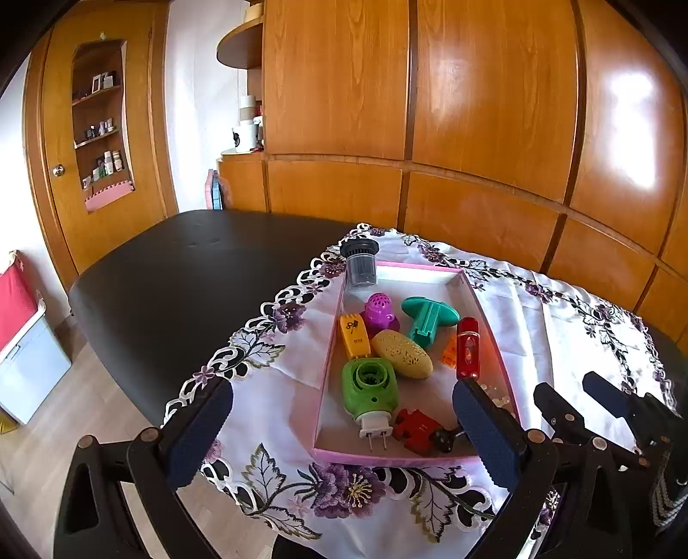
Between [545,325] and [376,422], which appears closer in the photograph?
[376,422]

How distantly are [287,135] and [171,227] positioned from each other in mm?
442

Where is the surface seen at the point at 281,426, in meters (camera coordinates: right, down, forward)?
(-0.056, 0.118, 0.224)

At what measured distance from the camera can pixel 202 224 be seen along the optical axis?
26.24 inches

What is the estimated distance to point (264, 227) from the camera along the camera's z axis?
2.027 feet

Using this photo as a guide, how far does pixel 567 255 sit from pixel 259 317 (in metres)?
0.68

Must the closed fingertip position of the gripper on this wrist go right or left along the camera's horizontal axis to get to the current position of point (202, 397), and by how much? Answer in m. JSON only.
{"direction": "left", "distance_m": 0.053}

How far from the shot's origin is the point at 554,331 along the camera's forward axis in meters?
0.33

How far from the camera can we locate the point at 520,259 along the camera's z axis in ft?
1.73

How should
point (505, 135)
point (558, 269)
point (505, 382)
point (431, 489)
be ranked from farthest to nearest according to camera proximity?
point (558, 269) → point (505, 135) → point (505, 382) → point (431, 489)

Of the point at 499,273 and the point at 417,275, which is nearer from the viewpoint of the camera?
the point at 417,275

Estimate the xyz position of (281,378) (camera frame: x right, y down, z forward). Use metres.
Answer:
(-0.065, 0.083, 0.270)

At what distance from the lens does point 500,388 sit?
9.20 inches

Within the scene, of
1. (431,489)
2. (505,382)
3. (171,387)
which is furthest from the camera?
(171,387)

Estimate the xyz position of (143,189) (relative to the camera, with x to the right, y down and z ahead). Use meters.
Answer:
(-1.346, -0.755, 1.300)

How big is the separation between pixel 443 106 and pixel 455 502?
63.6 centimetres

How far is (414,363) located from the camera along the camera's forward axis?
10.00 inches

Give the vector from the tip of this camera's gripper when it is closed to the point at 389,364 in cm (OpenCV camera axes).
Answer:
(4.6, 2.6, 11.3)

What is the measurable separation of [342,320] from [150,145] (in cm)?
189.5

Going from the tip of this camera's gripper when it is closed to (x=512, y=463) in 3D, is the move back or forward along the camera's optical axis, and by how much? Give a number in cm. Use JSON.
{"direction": "back", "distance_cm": 7.4}

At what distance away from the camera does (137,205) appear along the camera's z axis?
130.7 centimetres

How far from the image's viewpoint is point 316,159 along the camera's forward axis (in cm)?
59.2

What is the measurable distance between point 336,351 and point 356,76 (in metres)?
0.57

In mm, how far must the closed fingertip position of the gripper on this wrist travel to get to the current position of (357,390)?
99

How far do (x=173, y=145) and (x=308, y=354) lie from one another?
1881 mm

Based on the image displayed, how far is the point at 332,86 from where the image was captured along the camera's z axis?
46.1 cm

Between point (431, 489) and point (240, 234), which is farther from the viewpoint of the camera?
point (240, 234)
